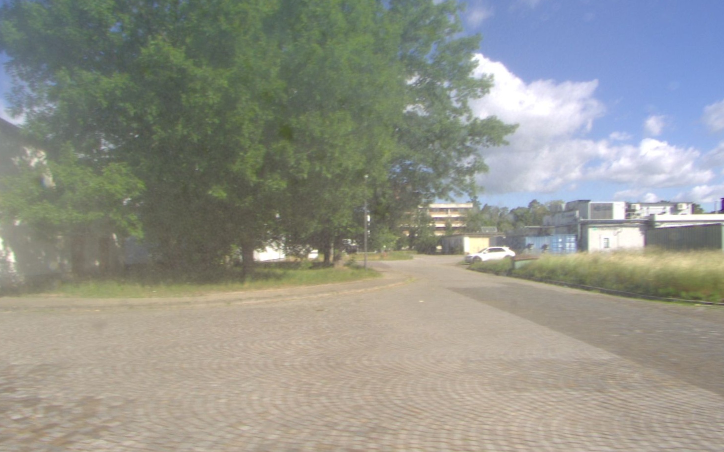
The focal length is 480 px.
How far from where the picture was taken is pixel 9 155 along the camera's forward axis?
625 inches

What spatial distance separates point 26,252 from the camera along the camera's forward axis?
54.3ft

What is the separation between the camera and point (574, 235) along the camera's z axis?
46.8 metres

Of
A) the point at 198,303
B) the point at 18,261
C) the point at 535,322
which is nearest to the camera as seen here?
the point at 535,322

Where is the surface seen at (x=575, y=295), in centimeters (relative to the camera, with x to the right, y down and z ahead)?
(742, 233, 1711)

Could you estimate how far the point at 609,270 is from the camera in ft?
65.9

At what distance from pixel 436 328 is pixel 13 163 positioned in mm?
15363

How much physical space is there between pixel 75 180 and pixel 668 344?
14.0 metres

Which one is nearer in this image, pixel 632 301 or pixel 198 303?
pixel 198 303

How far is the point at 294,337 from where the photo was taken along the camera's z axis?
842cm

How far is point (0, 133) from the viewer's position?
50.8 ft

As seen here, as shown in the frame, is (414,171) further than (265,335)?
Yes

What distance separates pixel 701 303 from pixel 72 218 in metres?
17.8

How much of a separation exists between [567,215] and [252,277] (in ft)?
141

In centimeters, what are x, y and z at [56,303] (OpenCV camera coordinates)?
(-840, 206, 1290)

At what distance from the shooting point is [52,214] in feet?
41.9

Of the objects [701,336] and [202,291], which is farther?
[202,291]

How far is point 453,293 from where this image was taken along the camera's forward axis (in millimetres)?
17521

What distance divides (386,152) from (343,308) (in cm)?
628

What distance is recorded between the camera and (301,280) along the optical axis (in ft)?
65.1

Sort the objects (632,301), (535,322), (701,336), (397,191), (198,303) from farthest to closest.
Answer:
(397,191) → (632,301) → (198,303) → (535,322) → (701,336)

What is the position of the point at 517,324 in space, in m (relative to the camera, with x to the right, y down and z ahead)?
(3.16, 1.93, 9.91)

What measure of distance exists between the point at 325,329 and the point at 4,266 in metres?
12.7
